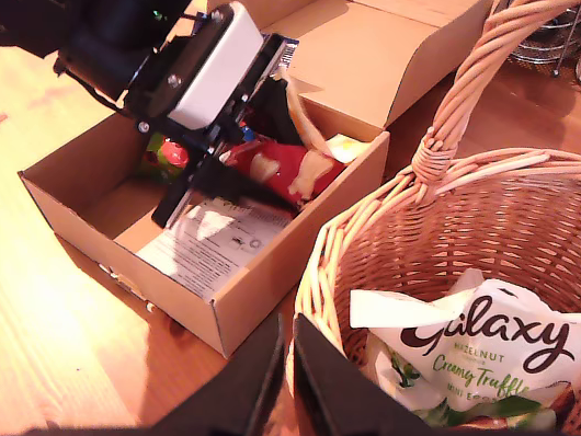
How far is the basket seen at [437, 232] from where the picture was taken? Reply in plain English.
The camera sees the basket seen at [437, 232] at a depth of 0.306 meters.
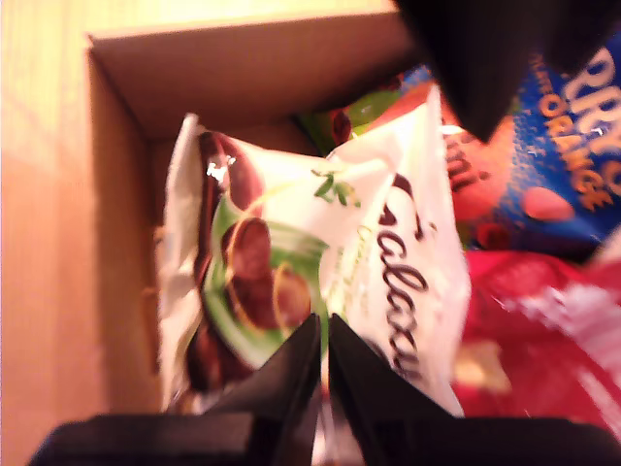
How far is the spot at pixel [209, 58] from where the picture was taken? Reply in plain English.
The camera sees the spot at pixel [209, 58] at a depth of 0.165 meters.
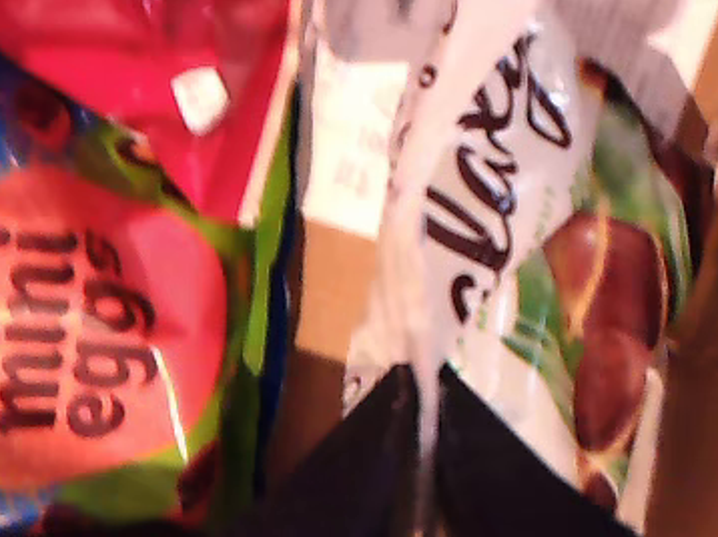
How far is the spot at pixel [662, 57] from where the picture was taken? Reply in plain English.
The camera sees the spot at pixel [662, 57] at a depth of 0.210 meters.
